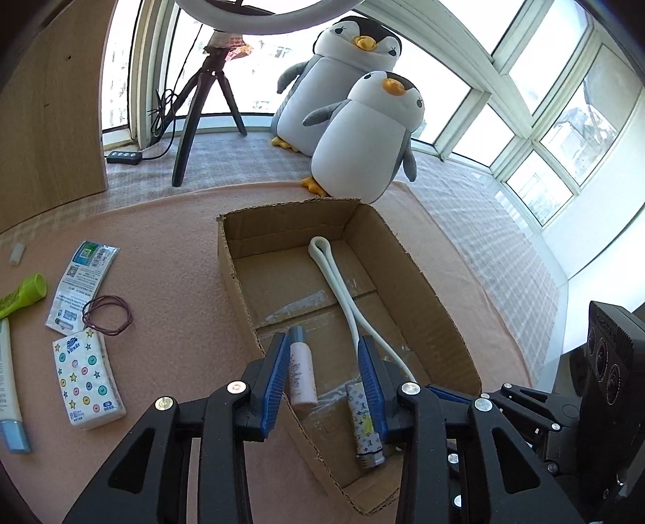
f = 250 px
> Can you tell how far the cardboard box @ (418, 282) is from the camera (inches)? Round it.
Depth: 10 in.
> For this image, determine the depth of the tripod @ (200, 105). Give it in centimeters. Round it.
Maybe 24 cm.
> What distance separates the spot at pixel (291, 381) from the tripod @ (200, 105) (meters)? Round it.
That's roughly 0.34 m.
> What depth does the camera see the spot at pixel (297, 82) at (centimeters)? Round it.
33 cm.
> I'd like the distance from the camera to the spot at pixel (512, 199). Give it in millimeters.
I'd estimate 1104 mm.
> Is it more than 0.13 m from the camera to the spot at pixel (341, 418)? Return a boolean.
True
